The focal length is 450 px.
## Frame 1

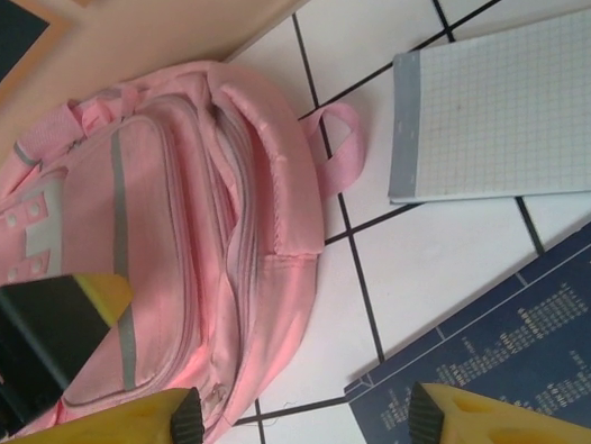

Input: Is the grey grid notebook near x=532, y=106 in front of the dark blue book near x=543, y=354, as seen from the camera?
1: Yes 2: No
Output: 2
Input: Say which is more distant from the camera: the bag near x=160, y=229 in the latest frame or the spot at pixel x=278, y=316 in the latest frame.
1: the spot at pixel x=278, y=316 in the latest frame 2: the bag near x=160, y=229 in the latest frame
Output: 2
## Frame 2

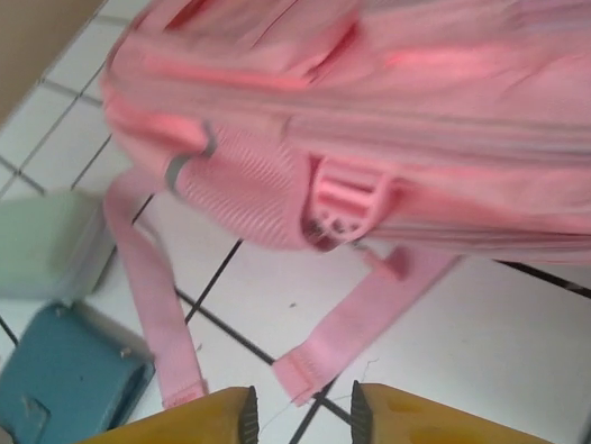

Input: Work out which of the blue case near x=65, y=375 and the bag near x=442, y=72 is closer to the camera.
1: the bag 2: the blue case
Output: 1
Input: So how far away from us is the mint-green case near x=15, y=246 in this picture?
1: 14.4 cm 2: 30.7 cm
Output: 2
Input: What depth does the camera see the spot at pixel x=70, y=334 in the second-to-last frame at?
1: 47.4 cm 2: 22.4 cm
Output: 2
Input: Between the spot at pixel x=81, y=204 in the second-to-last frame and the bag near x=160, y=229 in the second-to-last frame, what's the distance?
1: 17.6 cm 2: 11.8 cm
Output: 2
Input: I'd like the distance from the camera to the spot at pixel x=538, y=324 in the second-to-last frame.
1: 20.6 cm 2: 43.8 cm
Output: 1
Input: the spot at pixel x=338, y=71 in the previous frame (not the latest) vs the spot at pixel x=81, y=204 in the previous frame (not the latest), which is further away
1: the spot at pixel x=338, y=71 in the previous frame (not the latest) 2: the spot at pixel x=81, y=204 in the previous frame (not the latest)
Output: 2
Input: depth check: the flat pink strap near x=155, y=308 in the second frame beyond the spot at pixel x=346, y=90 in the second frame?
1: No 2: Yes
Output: 2
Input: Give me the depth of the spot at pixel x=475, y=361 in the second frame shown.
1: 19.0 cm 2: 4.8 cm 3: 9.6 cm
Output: 1
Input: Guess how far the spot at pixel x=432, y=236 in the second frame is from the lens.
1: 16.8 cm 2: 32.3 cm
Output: 1
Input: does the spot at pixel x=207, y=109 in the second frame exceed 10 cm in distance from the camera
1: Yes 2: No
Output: 1
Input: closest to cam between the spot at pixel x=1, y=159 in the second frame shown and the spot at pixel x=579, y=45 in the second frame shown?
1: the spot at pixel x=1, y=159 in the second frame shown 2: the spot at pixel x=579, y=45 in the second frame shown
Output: 2
